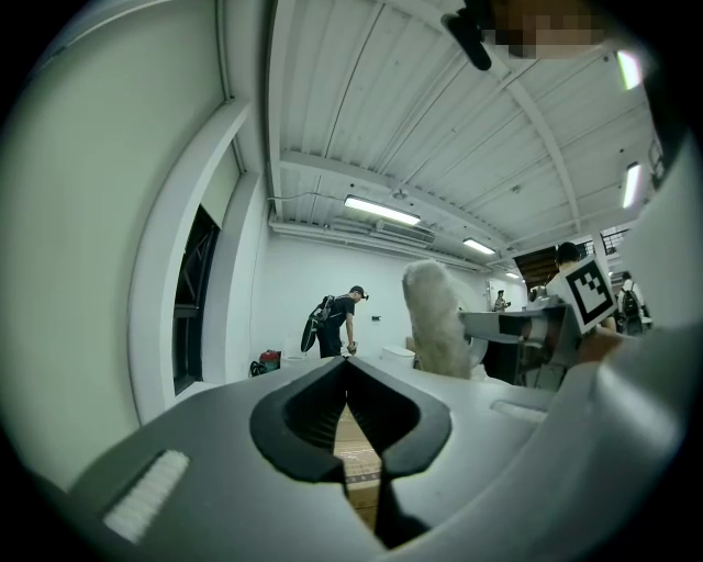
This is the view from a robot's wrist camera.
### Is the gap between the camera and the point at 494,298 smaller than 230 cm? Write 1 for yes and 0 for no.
0

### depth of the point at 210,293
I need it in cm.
About 123.1 cm

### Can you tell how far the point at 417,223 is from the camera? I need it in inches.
About 114.3 in

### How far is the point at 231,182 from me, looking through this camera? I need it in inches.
About 51.6 in

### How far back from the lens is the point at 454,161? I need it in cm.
About 155.8 cm

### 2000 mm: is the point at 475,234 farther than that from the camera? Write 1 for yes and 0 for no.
1

